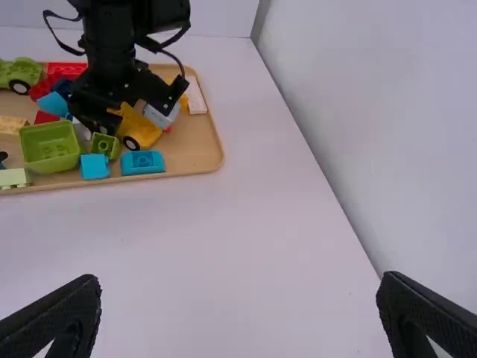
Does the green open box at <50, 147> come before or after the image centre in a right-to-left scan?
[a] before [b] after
[b] after
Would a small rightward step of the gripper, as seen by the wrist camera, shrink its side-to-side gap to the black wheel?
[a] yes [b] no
[b] no
